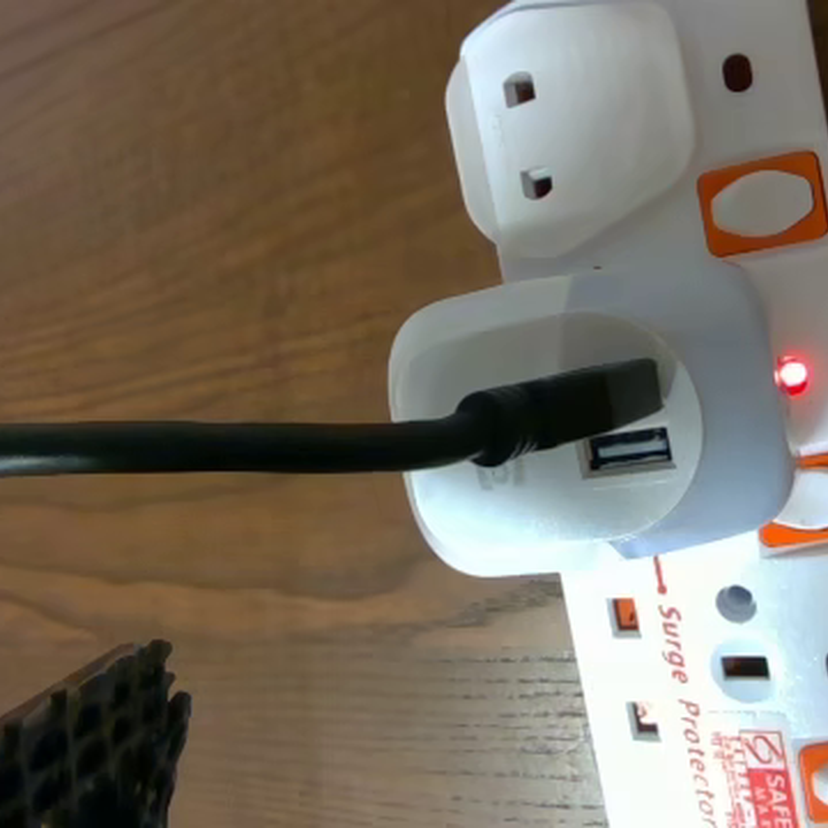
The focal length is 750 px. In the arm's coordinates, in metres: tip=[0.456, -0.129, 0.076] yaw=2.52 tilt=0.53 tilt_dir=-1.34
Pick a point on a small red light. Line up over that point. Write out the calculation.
Small red light: at (799, 378)
Going straight down, the gripper lands at: (634, 563)
Error right in the image ~ 0.030 m
Error up in the image ~ 0.037 m
Image right, in the arm's axes = (cos(yaw), sin(yaw)) = (cos(2.52), sin(2.52)) = (-0.813, 0.582)
Image up, in the arm's axes = (-sin(yaw), cos(yaw)) = (-0.582, -0.813)
Move = error right * image right + error up * image up = 0.030 * (-0.813, 0.582) + 0.037 * (-0.582, -0.813) = (-0.046, -0.013) m
Goal = tip + move = (0.456, -0.129) + (-0.046, -0.013) = (0.410, -0.142) m
Length of the move = sqrt((-0.046)**2 + (-0.013)**2) = 0.048 m
Lined up to begin with (within 0.02 m)? 0.048 >= 0.02, so no
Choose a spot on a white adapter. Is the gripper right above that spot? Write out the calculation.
White adapter: at (670, 484)
Going straight down, the gripper lands at: (634, 563)
Error right in the image ~ 0.015 m
Error up in the image ~ 0.023 m
Image right, in the arm's axes = (cos(yaw), sin(yaw)) = (cos(2.52), sin(2.52)) = (-0.813, 0.582)
Image up, in the arm's axes = (-sin(yaw), cos(yaw)) = (-0.582, -0.813)
Move = error right * image right + error up * image up = 0.015 * (-0.813, 0.582) + 0.023 * (-0.582, -0.813) = (-0.026, -0.010) m
Goal = tip + move = (0.456, -0.129) + (-0.026, -0.010) = (0.430, -0.139) m
Length of the move = sqrt((-0.026)**2 + (-0.010)**2) = 0.028 m
Lined up (within 0.02 m)? 0.028 >= 0.02, so no
